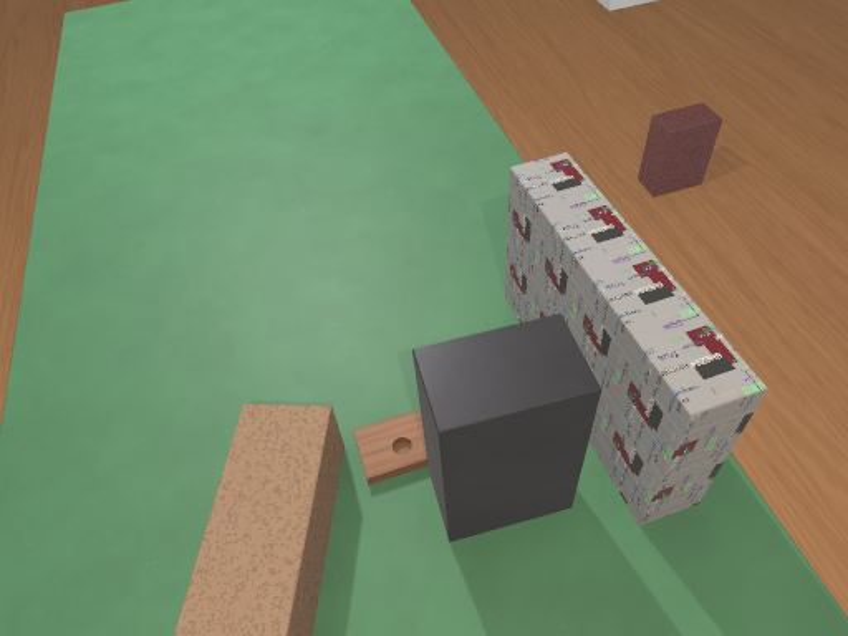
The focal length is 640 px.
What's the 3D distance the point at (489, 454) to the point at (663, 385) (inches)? 4.2
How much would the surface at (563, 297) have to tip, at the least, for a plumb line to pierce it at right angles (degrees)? 90
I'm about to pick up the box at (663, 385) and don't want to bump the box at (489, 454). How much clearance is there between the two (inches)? 1.3
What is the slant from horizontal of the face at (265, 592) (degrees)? 0
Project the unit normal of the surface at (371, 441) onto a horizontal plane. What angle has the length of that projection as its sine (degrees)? 0
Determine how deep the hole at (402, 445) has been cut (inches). 0.3
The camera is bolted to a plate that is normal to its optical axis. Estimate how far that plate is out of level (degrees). 41
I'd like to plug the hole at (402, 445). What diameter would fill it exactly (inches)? 0.6
